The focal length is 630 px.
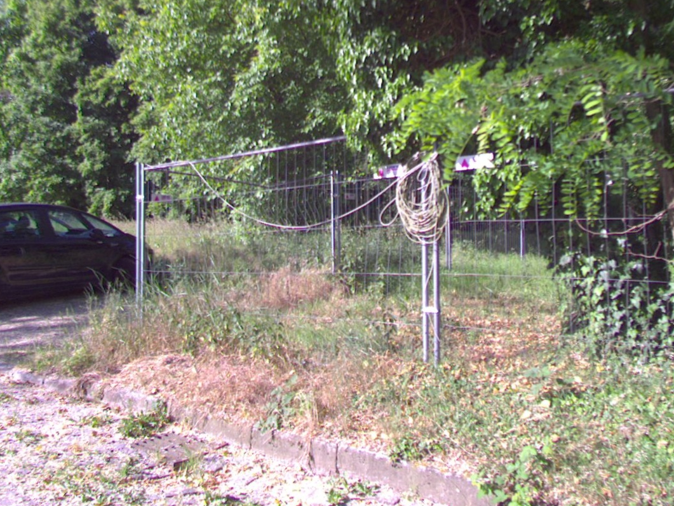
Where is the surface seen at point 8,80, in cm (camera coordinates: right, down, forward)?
(-1806, -920, 3395)

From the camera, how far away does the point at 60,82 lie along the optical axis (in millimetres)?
34362

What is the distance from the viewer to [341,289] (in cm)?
870

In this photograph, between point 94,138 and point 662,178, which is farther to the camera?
point 94,138

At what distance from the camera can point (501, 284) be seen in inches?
432

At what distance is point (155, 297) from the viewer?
10.8 m

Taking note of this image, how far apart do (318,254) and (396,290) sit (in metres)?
1.30

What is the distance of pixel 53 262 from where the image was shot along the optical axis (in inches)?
407

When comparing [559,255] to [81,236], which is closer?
[559,255]

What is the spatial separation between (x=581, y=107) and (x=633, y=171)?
38 cm

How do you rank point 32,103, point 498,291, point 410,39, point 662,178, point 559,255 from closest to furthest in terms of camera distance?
point 662,178 → point 410,39 → point 559,255 → point 498,291 → point 32,103

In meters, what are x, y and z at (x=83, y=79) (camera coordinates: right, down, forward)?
(-12.16, -8.05, 29.65)

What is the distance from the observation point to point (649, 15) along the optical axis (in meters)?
3.93

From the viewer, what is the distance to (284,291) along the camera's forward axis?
849 centimetres

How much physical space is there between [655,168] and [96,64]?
31.5 m

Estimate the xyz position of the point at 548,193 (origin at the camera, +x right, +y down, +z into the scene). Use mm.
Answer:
(1472, -403, 4417)

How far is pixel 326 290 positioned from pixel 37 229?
16.0 feet

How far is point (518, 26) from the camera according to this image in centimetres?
423

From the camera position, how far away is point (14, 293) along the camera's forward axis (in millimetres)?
9908

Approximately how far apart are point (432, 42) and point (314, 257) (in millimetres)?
6186

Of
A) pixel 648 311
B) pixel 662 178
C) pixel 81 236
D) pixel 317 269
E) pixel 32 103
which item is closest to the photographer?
pixel 662 178

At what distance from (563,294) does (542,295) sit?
30 cm

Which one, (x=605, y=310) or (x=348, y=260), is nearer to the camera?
(x=605, y=310)
